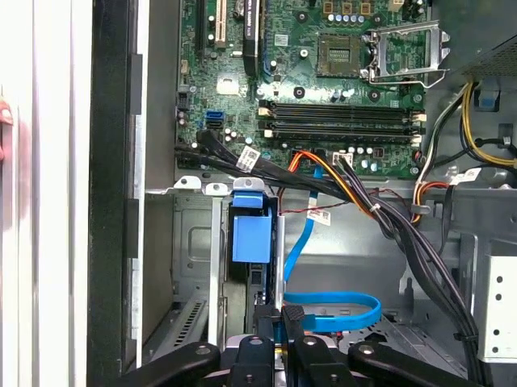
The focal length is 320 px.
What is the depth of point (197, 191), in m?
0.185
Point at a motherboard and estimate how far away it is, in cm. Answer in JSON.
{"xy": [284, 76], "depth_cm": 32.0}
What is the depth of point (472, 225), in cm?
24.4
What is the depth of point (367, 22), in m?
0.317
